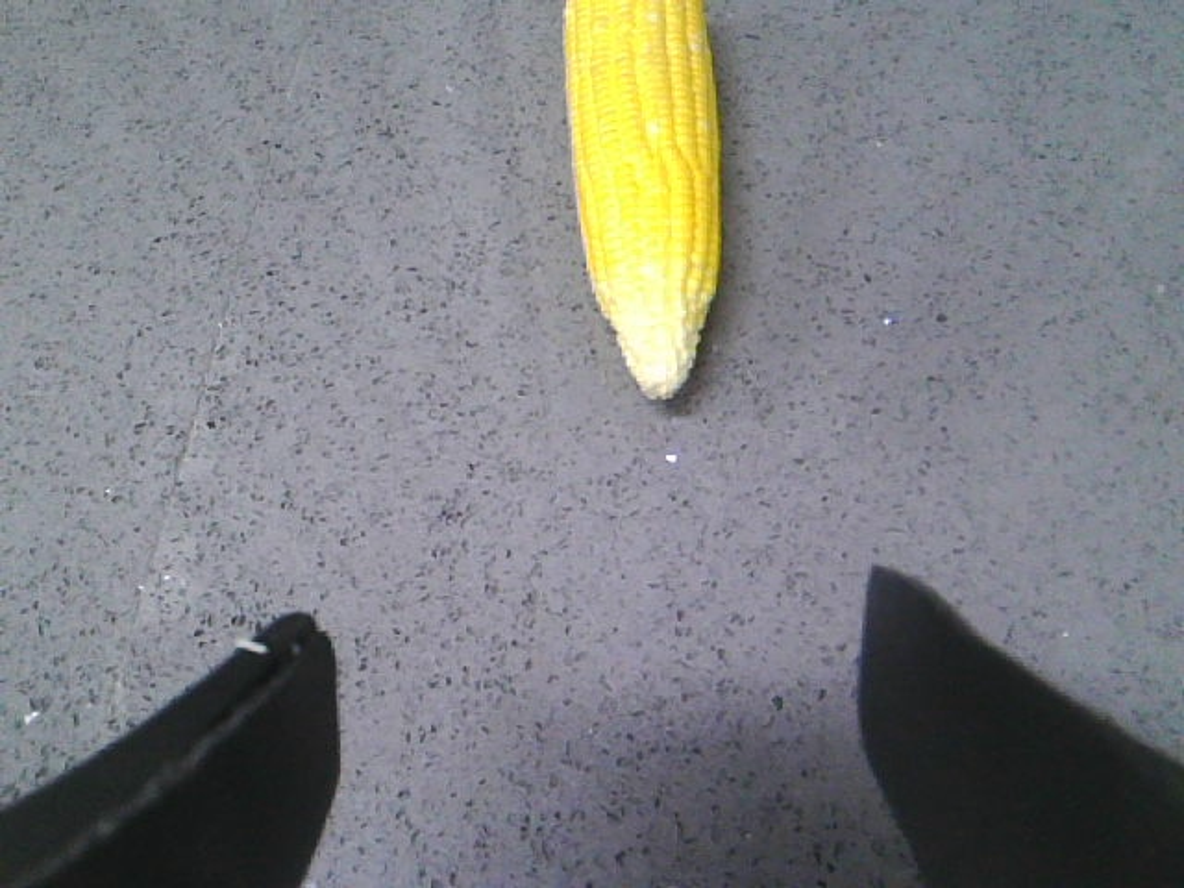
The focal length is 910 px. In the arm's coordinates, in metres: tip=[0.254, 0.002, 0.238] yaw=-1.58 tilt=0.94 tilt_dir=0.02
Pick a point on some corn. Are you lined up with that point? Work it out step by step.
Corn: pixel (639, 54)
Spot straight below the gripper: (636, 838)
Offset right in the image ≈ 0.012 m
Offset up in the image ≈ 0.227 m
Image right, in the arm's axes = (cos(yaw), sin(yaw)) = (cos(-1.58), sin(-1.58)) = (-0.009, -1.000)
Image up, in the arm's axes = (-sin(yaw), cos(yaw)) = (1.000, -0.009)
Move = offset right × image right + offset up × image up = 0.012 × (-0.009, -1.000) + 0.227 × (1.000, -0.009) = (0.227, -0.014) m
New position = tip + move = (0.254, 0.002) + (0.227, -0.014) = (0.481, -0.012) m
Length of the move = √(0.227² + (-0.014)²) = 0.227 m
Lined up (within 0.02 m)? 0.227 ≥ 0.02, so no
